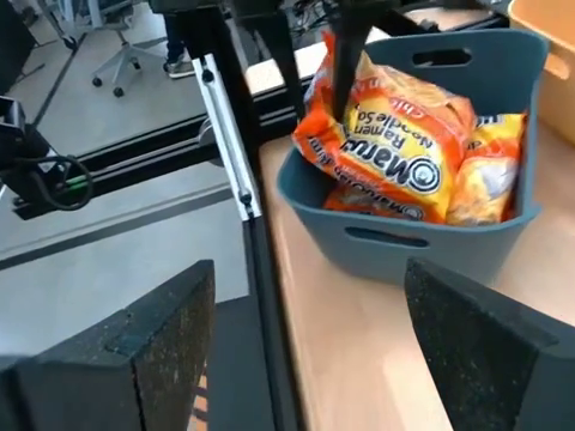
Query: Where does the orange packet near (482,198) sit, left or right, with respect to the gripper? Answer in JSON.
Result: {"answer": "right"}
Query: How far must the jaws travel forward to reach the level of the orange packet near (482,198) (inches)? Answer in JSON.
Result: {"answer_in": 5.6}
